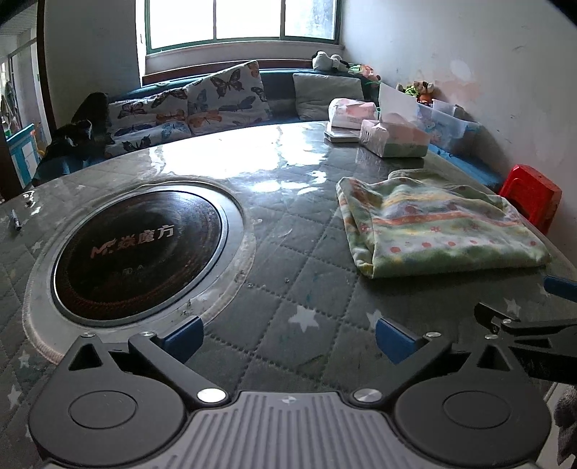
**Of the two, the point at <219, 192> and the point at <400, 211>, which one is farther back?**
The point at <219, 192>

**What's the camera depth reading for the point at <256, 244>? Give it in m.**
0.27 metres

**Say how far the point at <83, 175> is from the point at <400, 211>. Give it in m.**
0.60 metres

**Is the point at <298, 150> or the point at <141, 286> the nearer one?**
The point at <141, 286>

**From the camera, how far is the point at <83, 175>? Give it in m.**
0.43 metres

